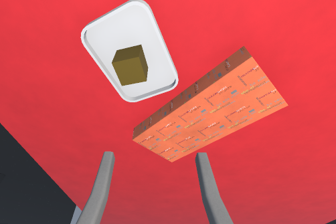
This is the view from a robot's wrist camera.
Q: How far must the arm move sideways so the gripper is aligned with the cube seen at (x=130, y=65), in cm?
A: Left 3.1 cm
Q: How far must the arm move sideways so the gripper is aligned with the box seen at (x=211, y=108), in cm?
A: Right 9.0 cm
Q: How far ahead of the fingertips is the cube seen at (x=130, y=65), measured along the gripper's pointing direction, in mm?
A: Approx. 140 mm
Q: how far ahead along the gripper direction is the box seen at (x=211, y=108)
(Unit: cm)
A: Approx. 14.3 cm
